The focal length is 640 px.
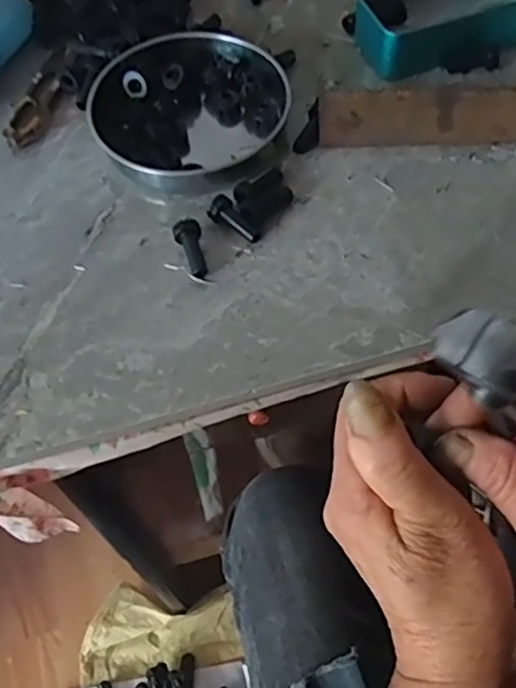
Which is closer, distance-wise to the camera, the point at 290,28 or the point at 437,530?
the point at 437,530

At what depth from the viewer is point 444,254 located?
42.5cm

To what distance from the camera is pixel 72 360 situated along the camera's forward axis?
0.397m

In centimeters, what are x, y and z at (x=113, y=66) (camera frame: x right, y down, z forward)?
(-10.6, -20.3, 50.6)

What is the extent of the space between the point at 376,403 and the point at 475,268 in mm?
228

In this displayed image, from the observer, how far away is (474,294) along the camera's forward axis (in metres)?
0.409

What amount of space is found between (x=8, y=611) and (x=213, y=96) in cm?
94.7

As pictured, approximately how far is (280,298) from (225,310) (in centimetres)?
3.6

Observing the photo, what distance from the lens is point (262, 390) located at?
380mm

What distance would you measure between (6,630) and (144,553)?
10.80 inches

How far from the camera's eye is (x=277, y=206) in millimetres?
448

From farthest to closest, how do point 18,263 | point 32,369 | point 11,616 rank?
point 11,616, point 18,263, point 32,369

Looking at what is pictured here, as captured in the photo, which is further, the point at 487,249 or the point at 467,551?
the point at 487,249

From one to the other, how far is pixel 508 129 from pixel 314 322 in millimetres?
217

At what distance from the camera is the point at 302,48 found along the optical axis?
55.0cm

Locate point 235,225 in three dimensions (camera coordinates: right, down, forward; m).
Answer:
(-0.015, -0.077, 0.439)

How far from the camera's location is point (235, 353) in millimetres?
392

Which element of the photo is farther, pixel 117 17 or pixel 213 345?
pixel 117 17

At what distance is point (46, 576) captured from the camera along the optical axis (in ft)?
3.663

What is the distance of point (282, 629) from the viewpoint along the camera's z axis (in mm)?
445

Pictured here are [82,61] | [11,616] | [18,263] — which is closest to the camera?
[18,263]

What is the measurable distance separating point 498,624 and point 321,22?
50.9cm

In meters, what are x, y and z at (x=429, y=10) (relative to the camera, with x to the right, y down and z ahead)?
(0.139, -0.267, 0.549)
